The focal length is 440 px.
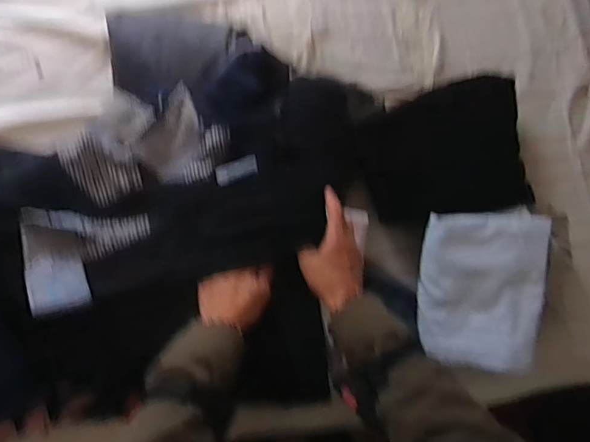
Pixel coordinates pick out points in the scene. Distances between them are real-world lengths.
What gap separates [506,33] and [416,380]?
815mm

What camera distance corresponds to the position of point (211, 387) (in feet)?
1.534

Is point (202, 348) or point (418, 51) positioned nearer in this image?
point (202, 348)

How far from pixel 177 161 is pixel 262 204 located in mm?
151

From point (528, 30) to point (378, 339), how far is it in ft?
2.615

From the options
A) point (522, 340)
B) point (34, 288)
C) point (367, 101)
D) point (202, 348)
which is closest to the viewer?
point (202, 348)

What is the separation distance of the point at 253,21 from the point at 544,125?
65.3cm

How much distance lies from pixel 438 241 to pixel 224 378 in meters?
0.456

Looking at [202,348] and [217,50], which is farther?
[217,50]

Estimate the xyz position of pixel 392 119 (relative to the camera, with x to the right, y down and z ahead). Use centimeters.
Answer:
(17.4, -18.1, 76.8)

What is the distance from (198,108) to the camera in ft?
2.319

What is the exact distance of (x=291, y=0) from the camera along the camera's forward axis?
0.910 meters

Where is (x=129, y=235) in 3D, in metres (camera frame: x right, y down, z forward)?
(-0.228, 0.020, 0.627)

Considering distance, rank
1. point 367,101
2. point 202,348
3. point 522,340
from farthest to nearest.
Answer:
1. point 367,101
2. point 522,340
3. point 202,348

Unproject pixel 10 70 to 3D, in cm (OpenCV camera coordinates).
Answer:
(-55.6, -29.7, 90.8)

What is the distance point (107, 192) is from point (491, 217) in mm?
633

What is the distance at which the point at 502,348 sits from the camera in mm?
734

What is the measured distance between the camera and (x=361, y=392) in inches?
19.86

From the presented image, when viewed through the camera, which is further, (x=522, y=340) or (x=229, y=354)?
(x=522, y=340)

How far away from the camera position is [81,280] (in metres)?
0.588

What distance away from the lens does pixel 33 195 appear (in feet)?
2.310

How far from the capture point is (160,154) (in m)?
0.696

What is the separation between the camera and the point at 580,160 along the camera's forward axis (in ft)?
2.850
